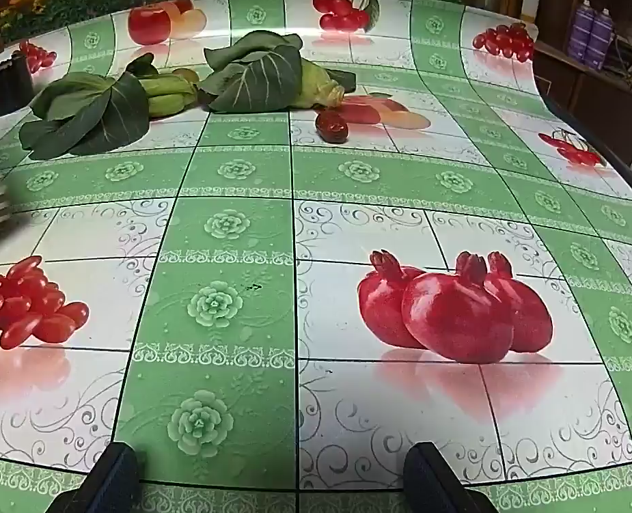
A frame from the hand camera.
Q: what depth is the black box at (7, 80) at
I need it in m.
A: 0.325
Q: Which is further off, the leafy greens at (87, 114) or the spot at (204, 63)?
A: spot at (204, 63)
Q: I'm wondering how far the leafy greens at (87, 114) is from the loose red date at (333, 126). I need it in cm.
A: 16.9
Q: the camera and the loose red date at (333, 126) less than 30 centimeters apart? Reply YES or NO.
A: YES
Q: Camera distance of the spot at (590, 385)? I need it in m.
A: 0.144
